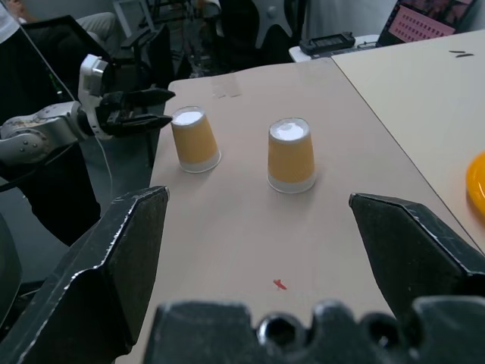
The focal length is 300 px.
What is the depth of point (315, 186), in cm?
42.4
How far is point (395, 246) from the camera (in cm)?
7.8
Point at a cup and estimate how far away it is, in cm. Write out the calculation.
Pixel: (292, 174)
Edges: (291, 118), (291, 192)
Size in pixels = 192 - 118 = 74 px
Physical size ≈ 10.0 cm
Depth = focal length · physical size / size in pixels = 300 · 10.0 / 74 = 40.5 cm
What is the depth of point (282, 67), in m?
0.72
